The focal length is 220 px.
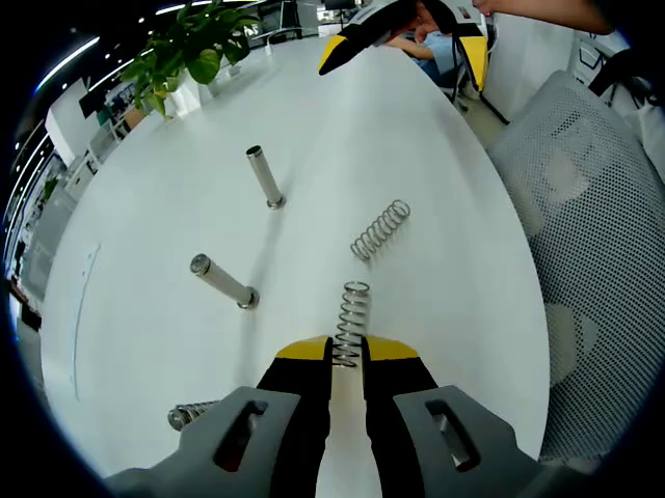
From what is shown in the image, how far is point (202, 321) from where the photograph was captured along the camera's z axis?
133 millimetres

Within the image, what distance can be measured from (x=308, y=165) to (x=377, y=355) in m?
0.181

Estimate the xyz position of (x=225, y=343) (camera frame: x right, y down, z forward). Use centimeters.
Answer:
(-8.0, 7.0, 12.4)

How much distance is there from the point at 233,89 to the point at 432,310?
24.87 inches

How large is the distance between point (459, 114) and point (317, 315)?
1.108 ft

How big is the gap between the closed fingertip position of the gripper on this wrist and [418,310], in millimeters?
49

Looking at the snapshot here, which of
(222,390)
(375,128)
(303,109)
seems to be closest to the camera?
(222,390)

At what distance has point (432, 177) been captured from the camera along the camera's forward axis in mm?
188

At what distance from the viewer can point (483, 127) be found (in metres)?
1.668

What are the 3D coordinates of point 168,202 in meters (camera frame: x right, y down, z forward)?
(-0.213, -0.049, 0.205)

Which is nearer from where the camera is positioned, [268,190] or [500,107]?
[268,190]

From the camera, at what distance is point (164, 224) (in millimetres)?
187

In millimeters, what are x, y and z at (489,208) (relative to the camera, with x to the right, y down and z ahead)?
(135, -32, 167)

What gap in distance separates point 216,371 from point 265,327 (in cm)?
5.2

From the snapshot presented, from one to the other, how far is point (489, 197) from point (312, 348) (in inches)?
7.76

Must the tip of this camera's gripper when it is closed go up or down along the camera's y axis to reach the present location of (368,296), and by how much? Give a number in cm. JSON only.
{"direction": "up", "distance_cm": 2.4}

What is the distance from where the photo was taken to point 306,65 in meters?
0.456

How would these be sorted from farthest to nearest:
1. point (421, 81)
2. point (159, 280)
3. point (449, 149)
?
point (421, 81), point (449, 149), point (159, 280)

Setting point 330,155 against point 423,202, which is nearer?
point 423,202

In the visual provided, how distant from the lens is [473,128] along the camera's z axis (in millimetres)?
1644

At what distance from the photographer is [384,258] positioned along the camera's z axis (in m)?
0.150

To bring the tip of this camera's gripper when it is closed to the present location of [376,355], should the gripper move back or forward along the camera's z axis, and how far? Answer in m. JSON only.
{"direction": "back", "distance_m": 0.029}

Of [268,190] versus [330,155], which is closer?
[268,190]

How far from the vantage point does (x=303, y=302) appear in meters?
0.138

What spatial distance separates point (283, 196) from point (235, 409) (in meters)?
0.169

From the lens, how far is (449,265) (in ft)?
0.470

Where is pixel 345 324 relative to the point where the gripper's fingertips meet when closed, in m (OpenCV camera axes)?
(-0.001, -0.009, 0.013)
